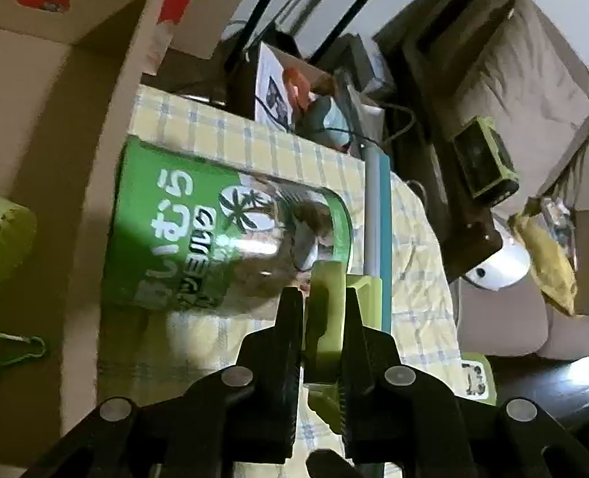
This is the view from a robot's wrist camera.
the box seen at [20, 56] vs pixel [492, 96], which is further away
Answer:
Pixel [492, 96] sits farther back.
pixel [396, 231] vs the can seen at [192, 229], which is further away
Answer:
Pixel [396, 231] sits farther back.
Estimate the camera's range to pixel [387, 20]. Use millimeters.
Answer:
1008 millimeters.
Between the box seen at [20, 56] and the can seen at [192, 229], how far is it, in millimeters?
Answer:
Close to 264 millimeters.
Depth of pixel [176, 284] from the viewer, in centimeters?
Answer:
It's 19.6 centimeters away.
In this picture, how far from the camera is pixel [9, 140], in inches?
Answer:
The camera is 9.3 inches from pixel [9, 140].
